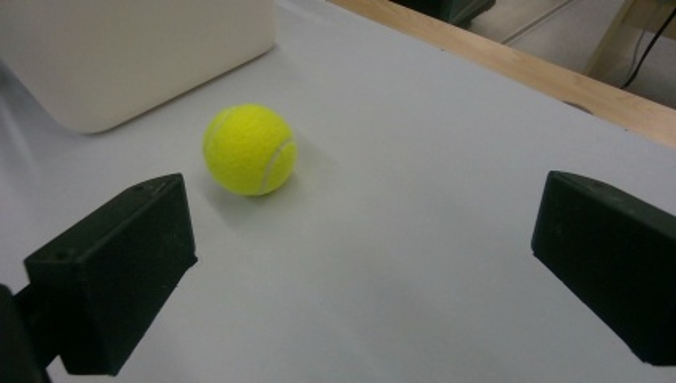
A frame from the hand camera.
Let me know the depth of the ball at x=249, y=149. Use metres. 0.226
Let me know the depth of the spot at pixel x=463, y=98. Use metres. 0.342
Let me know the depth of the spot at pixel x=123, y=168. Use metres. 0.291
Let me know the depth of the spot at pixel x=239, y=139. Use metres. 0.225
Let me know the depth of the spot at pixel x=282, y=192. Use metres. 0.271
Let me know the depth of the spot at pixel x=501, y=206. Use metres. 0.258
